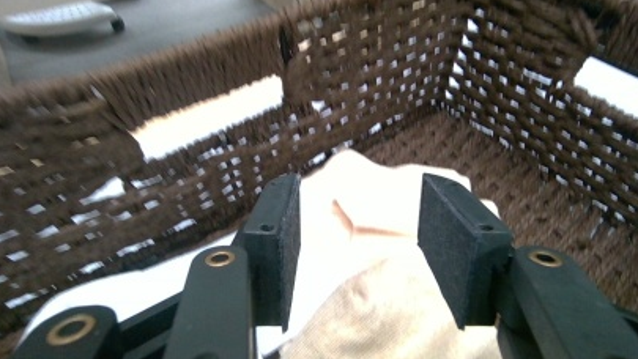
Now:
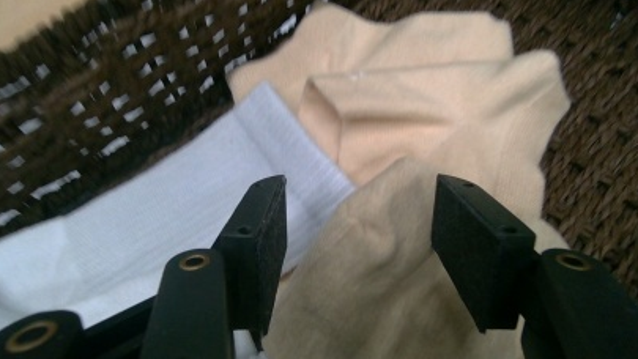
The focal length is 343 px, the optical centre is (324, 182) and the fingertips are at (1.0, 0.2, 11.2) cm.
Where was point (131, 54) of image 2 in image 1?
[224, 168]
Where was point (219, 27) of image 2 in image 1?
[278, 157]
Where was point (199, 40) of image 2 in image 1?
[264, 163]
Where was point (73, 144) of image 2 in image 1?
[164, 219]
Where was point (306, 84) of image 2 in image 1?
[332, 202]
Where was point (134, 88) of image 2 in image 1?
[216, 188]
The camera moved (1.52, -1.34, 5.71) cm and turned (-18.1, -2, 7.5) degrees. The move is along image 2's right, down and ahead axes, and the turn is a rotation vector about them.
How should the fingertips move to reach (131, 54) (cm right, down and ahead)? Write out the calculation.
In image 1: (224, 168)
Lens distortion: small
Without the rotation = (224, 168) rotated by (18.1, 2, -7.5) degrees = (223, 69)
Disparity in x = 223 − 131 = 92 px
Pixels from centre = 223 − 324 = -101 px
Depth = (focal length × move right − pixels from centre × move ahead) / disparity = (343 × 1.52 − (-101) × 5.71) / 92 = (521.36 − (-576.71)) / 92 = 1098.07 / 92 = 11.9 cm
Right of the camera = (x − centre x) × depth / focal length = (131 − 324) × 11.9 / 343 = -6.7 cm
Down from the camera = (y − centre y) × depth / focal length = (54 − 182) × 11.9 / 343 = -4.4 cm
From the fingertips = (right, down, depth) − fingertips = (-6.7, -4.4, 11.9) − (1.0, 0.2, 11.2) = (-7.7, -4.6, 0.7) cm
Between the fingers? no
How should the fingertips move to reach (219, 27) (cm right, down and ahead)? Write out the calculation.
In image 1: (278, 157)
Lens distortion: small
Without the rotation = (278, 157) rotated by (18.1, 2, -7.5) degrees = (277, 48)
Disparity in x = 277 − 219 = 58 px
Pixels from centre = 277 − 324 = -47 px
Depth = (focal length × move right − pixels from centre × move ahead) / disparity = (343 × 1.52 − (-47) × 5.71) / 58 = (521.36 − (-268.37)) / 58 = 789.73 / 58 = 13.6 cm
Right of the camera = (x − centre x) × depth / focal length = (219 − 324) × 13.6 / 343 = -4.2 cm
Down from the camera = (y − centre y) × depth / focal length = (27 − 182) × 13.6 / 343 = -6.1 cm
From the fingertips = (right, down, depth) − fingertips = (-4.2, -6.1, 13.6) − (1.0, 0.2, 11.2) = (-5.2, -6.3, 2.4) cm
Between the fingers? no
